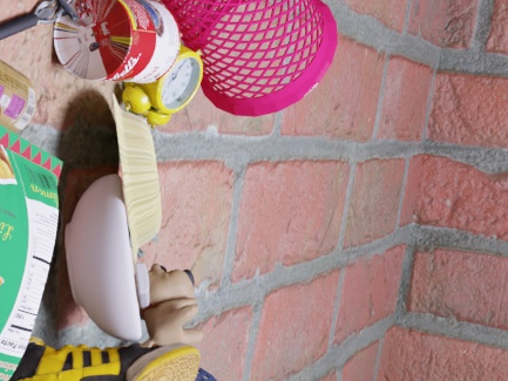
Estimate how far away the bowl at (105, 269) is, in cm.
113.1
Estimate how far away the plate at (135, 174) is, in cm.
114.7
